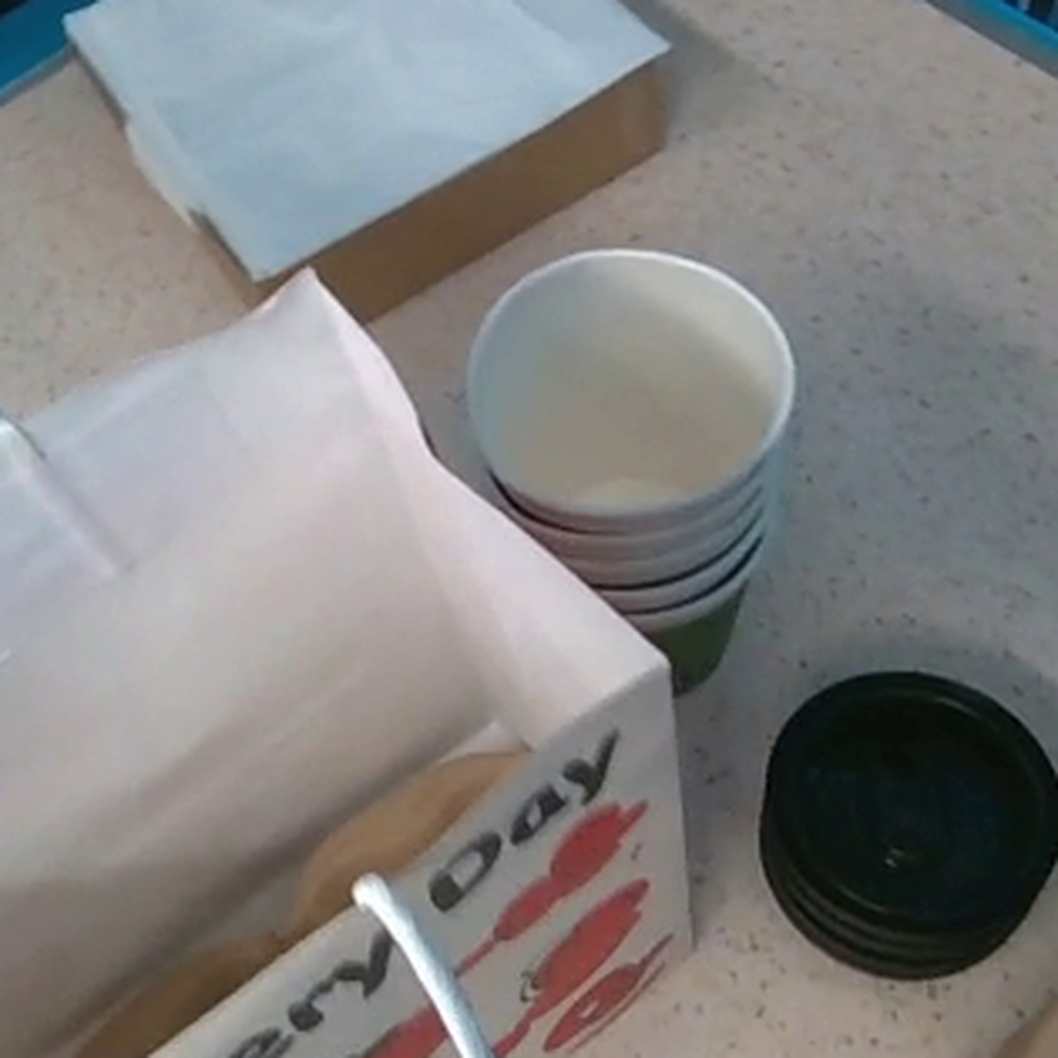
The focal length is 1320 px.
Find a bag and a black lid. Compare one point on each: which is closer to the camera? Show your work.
Bag: pixel (38, 754), depth ≈ 31.0 cm
Black lid: pixel (911, 821), depth ≈ 42.0 cm
Compare the depths: 31.0 < 42.0
Answer: bag
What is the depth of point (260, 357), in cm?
27.0
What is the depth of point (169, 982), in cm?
43.3
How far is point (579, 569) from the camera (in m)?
0.365
